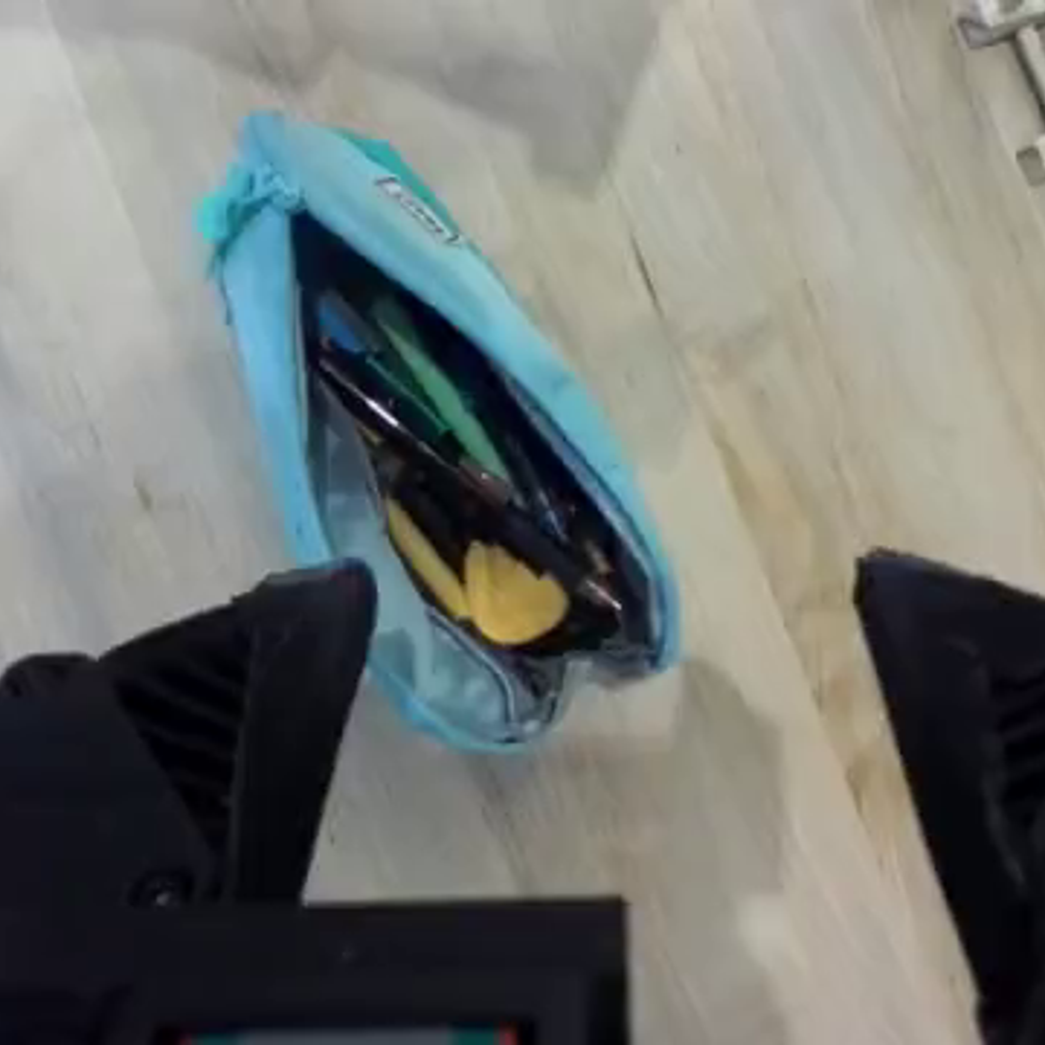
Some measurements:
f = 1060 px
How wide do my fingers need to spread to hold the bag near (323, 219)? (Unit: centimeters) Maybe 9.8 cm.
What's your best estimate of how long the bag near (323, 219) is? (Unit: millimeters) I make the bag near (323, 219) about 207 mm.
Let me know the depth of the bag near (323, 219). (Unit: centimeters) Its depth is about 31.4 cm.
